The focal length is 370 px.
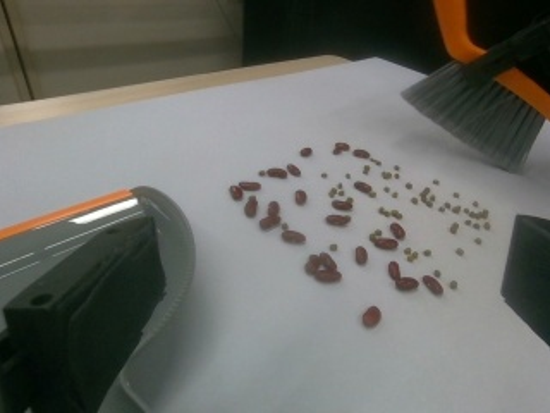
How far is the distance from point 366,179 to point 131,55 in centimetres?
140.2

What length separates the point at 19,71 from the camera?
1.25m

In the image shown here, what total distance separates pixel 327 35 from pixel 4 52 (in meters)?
1.01

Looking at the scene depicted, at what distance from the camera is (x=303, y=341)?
0.626ft

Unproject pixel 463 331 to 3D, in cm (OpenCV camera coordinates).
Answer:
(10.6, 7.0, 20.3)

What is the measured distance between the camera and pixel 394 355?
188 mm

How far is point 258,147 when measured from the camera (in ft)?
1.16

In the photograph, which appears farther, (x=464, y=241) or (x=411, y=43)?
(x=411, y=43)

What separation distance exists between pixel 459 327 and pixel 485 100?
232 mm

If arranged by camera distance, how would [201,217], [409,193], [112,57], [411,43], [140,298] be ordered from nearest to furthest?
1. [140,298]
2. [201,217]
3. [409,193]
4. [411,43]
5. [112,57]

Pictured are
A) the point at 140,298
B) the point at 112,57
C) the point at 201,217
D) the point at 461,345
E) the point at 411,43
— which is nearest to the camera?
the point at 140,298

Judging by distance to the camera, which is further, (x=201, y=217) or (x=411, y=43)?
(x=411, y=43)

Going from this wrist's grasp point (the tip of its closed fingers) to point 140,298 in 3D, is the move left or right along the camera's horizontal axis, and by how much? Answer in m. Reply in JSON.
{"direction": "left", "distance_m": 0.044}

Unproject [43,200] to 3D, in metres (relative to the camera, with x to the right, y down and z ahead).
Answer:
(-0.158, -0.004, 0.264)

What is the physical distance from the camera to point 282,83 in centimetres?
50.7

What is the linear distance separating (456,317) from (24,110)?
453mm

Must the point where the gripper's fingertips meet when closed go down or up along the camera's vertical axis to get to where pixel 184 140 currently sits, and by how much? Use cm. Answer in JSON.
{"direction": "up", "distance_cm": 6.9}

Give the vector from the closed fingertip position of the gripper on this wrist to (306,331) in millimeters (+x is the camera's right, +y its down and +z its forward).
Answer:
(1, 58, 83)

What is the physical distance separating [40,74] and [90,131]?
1188 mm

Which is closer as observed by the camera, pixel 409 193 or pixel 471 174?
pixel 409 193

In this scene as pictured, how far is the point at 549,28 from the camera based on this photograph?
28.0 centimetres

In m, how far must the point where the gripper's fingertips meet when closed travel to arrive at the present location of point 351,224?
0.16

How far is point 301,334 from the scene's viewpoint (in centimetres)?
19.4

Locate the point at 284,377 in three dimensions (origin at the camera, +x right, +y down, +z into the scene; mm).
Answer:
(5, 80, 175)

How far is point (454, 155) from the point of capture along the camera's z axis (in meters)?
0.38

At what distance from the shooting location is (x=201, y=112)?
0.40m

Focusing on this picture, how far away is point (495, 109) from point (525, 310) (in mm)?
320
